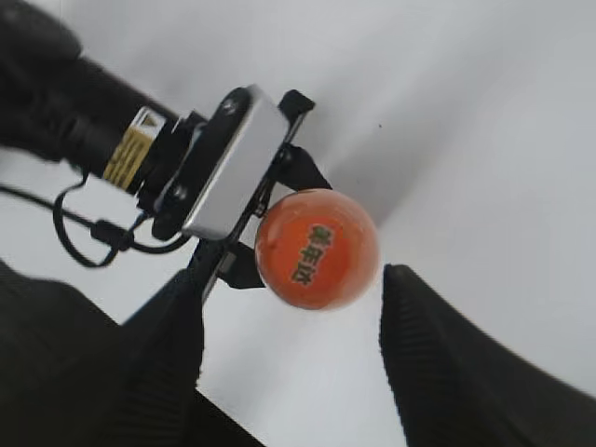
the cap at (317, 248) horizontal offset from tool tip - Right by 0.8 cm.
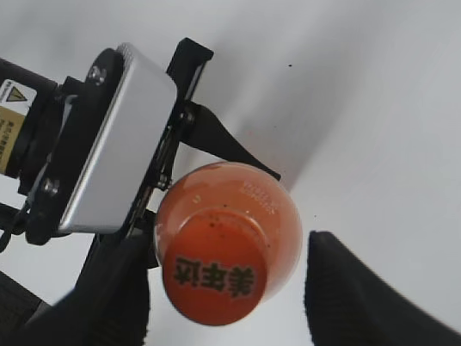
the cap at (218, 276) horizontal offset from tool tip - Left by 0.3 cm.
